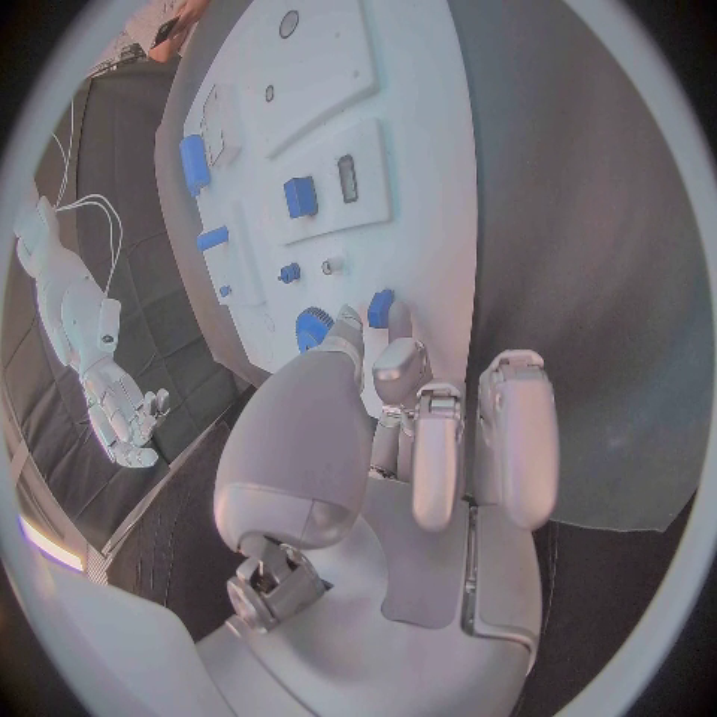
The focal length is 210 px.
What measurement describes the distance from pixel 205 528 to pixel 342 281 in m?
0.91

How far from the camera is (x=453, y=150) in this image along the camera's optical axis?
0.260 ft

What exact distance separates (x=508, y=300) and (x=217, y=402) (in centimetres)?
151.8

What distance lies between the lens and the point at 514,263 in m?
0.09

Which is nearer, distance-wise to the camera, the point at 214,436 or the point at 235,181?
the point at 235,181

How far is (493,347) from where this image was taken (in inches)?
4.89

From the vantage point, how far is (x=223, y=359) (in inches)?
21.80

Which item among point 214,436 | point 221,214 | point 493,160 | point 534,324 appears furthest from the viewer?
point 214,436

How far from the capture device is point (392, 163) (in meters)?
0.10

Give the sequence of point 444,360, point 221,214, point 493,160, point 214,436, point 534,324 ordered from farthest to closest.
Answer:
point 214,436 → point 221,214 → point 444,360 → point 534,324 → point 493,160

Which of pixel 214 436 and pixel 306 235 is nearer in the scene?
pixel 306 235

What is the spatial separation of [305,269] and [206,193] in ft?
0.71

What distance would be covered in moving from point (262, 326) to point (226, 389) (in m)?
1.25

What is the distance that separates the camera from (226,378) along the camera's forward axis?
1202 millimetres

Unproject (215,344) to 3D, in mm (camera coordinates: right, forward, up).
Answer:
(-454, 527, 41)

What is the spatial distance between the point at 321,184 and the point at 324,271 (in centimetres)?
5.2

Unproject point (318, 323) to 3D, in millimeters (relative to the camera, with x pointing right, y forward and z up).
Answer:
(-41, 187, 29)

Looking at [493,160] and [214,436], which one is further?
[214,436]

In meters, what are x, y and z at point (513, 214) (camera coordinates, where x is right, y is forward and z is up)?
(0.084, 0.082, 0.065)

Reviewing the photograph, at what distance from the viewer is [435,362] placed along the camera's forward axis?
0.492 ft

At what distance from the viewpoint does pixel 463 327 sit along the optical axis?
12.5 cm

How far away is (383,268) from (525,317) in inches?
3.96

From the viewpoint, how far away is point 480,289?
0.11 metres
